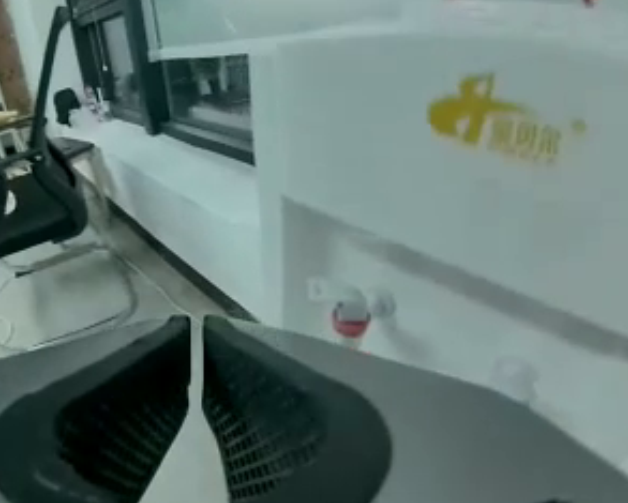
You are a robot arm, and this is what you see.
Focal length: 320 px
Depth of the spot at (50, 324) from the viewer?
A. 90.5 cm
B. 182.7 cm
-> A
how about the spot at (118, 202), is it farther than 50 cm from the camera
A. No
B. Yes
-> B
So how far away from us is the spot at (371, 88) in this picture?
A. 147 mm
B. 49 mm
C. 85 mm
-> A
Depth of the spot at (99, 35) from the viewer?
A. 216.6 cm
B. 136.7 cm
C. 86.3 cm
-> B
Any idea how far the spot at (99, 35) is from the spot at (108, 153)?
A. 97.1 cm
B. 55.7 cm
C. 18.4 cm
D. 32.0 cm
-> A
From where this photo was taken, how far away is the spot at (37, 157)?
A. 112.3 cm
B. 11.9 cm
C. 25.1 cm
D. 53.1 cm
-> D
